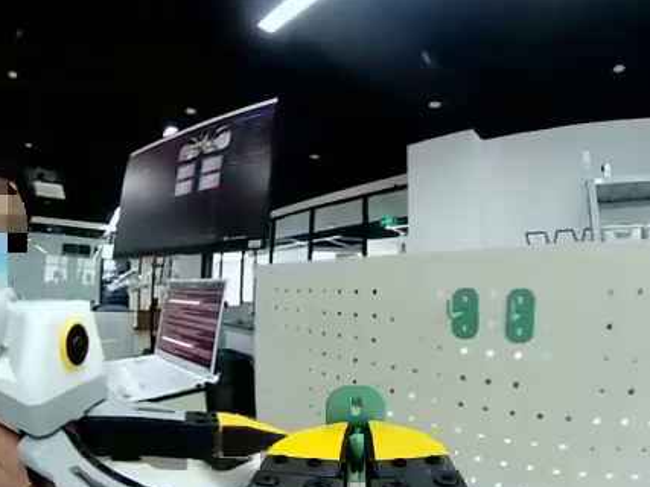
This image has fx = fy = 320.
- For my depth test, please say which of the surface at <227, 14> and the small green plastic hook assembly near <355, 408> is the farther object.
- Between the surface at <227, 14> and the small green plastic hook assembly near <355, 408>, the object deeper in the scene is the surface at <227, 14>.
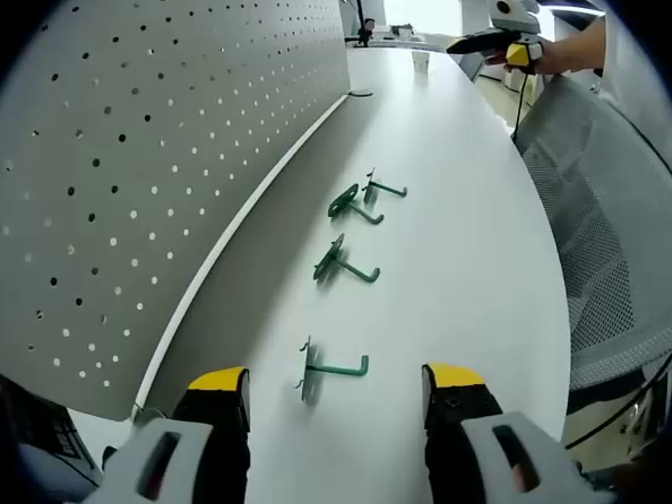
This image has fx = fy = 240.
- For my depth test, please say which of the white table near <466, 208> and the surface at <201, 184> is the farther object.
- Between the white table near <466, 208> and the surface at <201, 184>, the object deeper in the scene is the white table near <466, 208>.
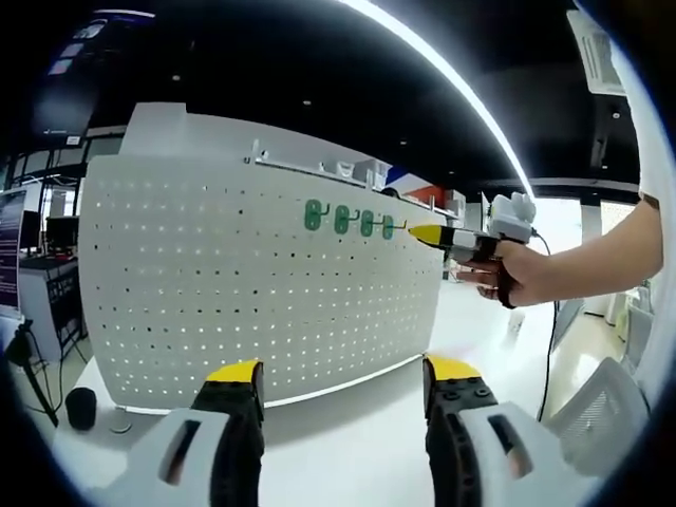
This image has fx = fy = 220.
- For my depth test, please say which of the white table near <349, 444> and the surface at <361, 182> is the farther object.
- Between the white table near <349, 444> and the surface at <361, 182>, the object deeper in the scene is the surface at <361, 182>.
